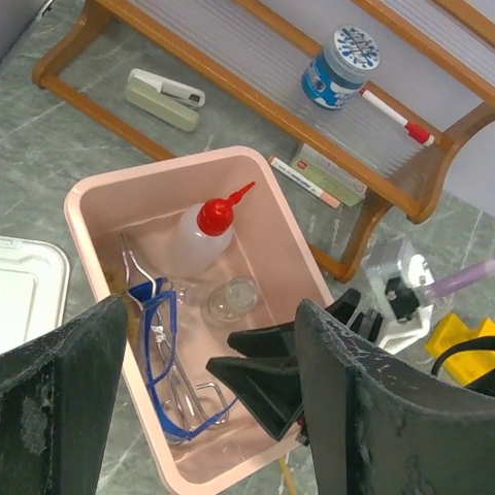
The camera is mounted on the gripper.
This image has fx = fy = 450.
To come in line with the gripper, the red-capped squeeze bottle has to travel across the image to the right.
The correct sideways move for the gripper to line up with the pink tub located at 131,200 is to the left.
